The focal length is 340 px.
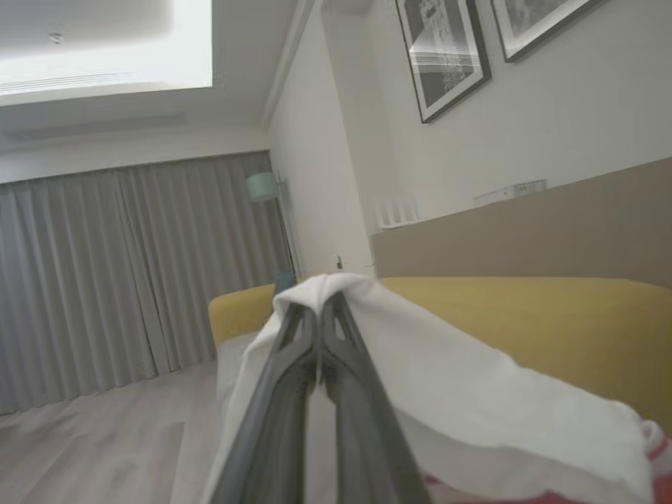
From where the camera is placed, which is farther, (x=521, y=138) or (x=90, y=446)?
(x=90, y=446)

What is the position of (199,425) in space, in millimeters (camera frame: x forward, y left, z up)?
(1917, 806, -1028)

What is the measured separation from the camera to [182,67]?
2693mm

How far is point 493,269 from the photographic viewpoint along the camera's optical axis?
1127 mm

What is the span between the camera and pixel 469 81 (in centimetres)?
138.8

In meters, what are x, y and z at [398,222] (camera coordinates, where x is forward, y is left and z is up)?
(1.912, -0.341, 0.162)

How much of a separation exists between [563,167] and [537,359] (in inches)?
30.42

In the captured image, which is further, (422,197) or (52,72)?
(52,72)

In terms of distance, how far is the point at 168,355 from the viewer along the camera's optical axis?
10.685 ft

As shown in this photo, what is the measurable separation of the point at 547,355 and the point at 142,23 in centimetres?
283.6

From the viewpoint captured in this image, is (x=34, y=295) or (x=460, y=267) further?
(x=34, y=295)

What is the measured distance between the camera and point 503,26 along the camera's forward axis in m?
1.217

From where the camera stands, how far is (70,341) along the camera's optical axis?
2982 mm

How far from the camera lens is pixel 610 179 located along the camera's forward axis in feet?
2.514

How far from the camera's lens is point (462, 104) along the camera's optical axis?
4.907 feet

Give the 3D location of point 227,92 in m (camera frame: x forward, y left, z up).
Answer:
(2.994, 0.949, 1.405)

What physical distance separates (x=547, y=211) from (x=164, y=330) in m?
3.380

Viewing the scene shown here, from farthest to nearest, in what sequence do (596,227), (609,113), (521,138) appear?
(521,138), (609,113), (596,227)

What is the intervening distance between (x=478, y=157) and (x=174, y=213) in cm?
295.6

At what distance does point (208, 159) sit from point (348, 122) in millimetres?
2173

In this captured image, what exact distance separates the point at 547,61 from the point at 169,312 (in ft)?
11.227

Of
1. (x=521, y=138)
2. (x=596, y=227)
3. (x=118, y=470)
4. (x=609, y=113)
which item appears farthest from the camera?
(x=118, y=470)

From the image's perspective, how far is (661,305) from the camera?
599 millimetres
